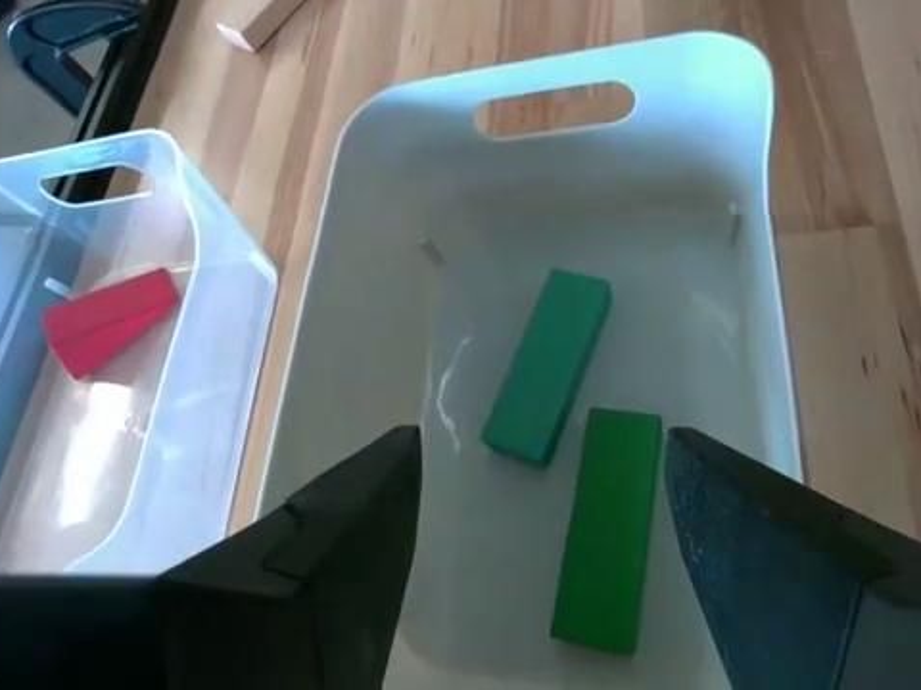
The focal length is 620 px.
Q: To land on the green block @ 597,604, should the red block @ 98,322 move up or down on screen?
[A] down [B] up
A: [A]
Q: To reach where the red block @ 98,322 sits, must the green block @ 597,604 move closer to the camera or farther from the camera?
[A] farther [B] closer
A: [A]
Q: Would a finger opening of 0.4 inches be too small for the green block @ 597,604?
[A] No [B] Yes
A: [B]
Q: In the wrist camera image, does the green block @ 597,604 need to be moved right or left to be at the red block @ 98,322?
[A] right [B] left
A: [B]
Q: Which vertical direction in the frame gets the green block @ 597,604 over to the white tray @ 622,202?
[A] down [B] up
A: [B]
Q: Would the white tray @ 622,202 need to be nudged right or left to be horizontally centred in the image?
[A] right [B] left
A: [B]
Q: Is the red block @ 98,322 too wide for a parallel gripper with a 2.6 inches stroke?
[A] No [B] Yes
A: [A]
